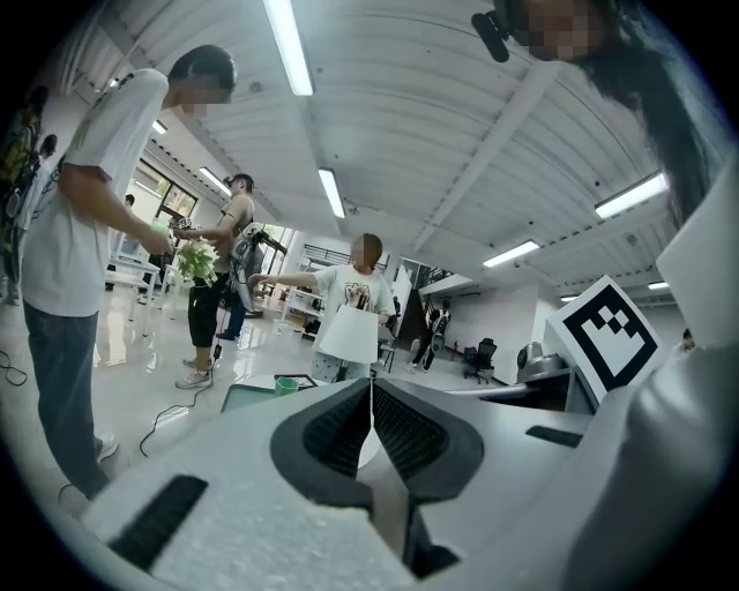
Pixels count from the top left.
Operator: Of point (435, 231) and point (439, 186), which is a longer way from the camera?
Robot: point (435, 231)
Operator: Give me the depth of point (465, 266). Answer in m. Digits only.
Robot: 4.17
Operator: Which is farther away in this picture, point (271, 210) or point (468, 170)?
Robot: point (271, 210)
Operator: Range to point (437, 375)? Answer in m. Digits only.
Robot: 3.44
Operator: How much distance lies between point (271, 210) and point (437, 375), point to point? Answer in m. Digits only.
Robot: 5.50
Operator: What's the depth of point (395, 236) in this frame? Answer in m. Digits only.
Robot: 3.85
